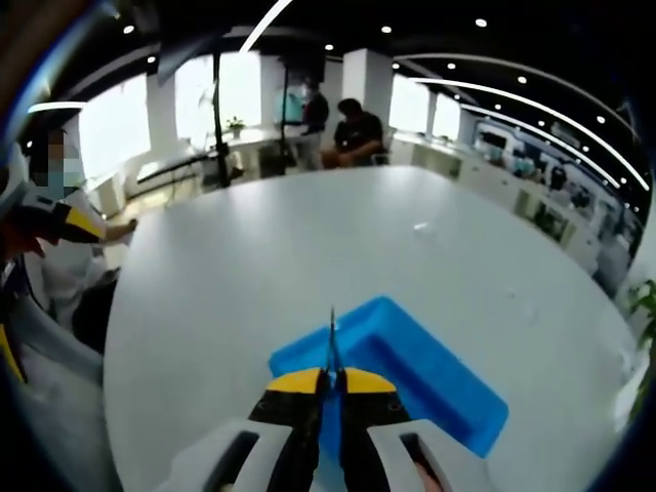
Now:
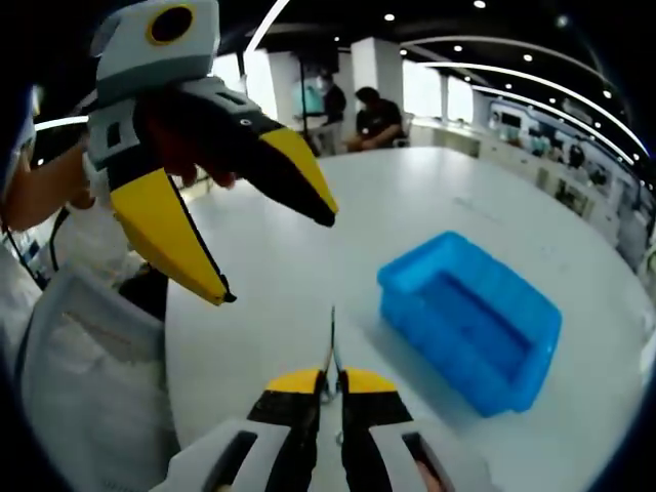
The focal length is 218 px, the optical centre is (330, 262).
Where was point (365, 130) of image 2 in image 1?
[344, 142]
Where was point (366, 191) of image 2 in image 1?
[315, 220]
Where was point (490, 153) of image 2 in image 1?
[471, 173]
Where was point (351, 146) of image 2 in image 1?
[327, 158]
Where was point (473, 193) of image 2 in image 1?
[439, 225]
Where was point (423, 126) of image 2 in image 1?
[405, 141]
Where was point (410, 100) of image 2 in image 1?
[395, 115]
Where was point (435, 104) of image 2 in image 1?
[420, 119]
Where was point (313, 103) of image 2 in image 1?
[293, 111]
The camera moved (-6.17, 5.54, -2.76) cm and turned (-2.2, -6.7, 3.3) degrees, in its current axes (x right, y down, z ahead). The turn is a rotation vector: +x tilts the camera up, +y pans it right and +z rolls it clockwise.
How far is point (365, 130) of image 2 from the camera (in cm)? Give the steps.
In image 1: (344, 142)
Lens distortion: too large to triangulate
Estimated depth ≈ 181.1 cm
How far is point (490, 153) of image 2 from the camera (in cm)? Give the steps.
In image 1: (471, 173)
Lens distortion: too large to triangulate
Estimated depth ≈ 168.3 cm
